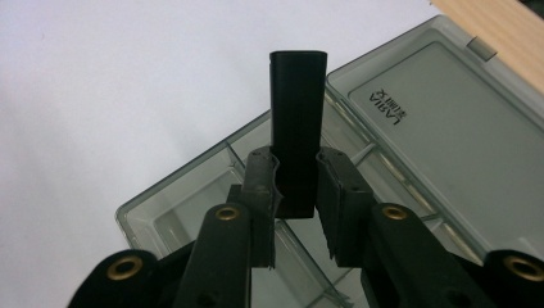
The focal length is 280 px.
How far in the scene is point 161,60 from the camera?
0.214 metres

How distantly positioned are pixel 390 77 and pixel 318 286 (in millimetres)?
147

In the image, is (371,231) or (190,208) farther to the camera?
(190,208)

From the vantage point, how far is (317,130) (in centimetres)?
8.0

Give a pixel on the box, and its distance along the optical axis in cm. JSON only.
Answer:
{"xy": [167, 212], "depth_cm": 17.3}

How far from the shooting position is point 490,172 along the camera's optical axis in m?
0.177

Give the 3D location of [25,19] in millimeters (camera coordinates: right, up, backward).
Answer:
(-200, 108, -225)

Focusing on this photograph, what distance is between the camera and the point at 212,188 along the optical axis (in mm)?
178

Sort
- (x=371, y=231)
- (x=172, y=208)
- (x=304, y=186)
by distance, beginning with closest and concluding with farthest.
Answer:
(x=371, y=231), (x=304, y=186), (x=172, y=208)

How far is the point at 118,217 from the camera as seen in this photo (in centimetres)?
13.3

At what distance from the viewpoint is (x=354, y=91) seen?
188 millimetres

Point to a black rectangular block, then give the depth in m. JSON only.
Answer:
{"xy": [297, 128], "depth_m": 0.079}

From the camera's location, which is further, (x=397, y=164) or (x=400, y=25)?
(x=400, y=25)

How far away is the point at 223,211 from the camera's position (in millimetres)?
70

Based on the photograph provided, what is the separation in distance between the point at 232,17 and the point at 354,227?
212 millimetres

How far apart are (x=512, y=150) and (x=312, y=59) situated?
187mm

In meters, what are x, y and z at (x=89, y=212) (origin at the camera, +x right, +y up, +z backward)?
(-0.114, -0.037, -0.174)

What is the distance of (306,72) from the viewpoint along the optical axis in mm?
74

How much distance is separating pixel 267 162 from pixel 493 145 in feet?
0.591
